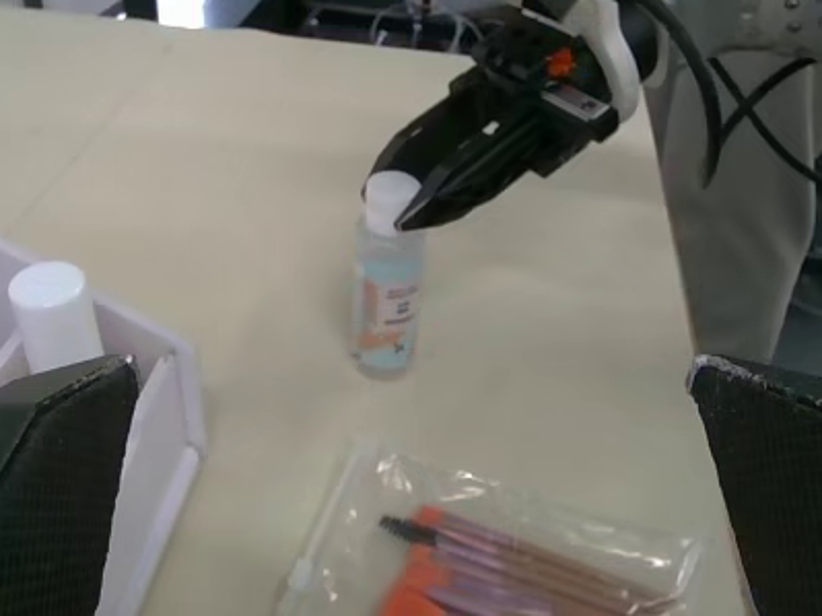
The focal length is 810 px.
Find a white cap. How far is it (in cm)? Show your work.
Position in the image: (48, 291)
Edges: (17, 324), (92, 303)
Apparent size = √((92 − 17)² + (324 − 303)²) = 78 px
Actual size ≈ 2.5 cm
Depth = focal length × actual size / apparent size = 810 × 2.5 / 78 = 26.0 cm
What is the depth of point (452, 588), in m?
0.313
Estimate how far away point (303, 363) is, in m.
0.413
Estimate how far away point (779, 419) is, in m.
0.080
